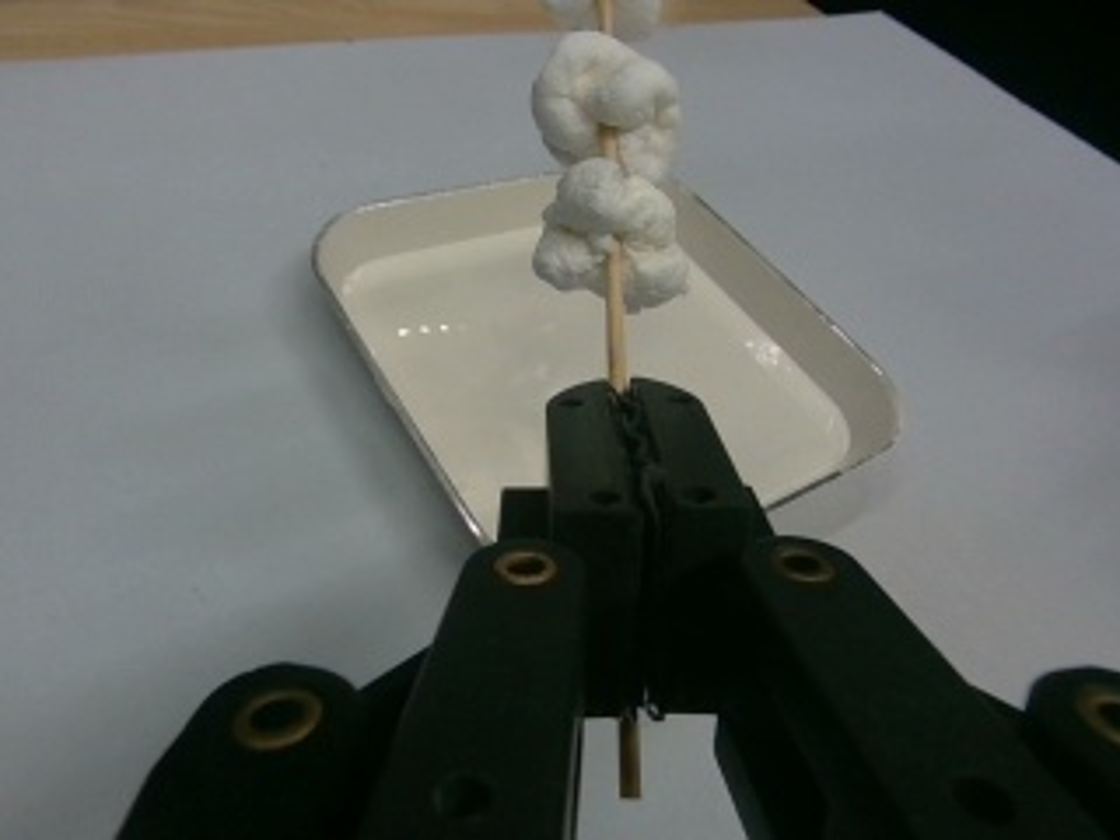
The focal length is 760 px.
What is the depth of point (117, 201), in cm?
25.4
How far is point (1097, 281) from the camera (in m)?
0.353
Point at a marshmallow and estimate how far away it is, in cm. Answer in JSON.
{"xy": [600, 85], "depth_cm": 10.4}
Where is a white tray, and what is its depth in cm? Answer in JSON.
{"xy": [477, 341], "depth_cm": 24.3}
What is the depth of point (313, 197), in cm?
27.6
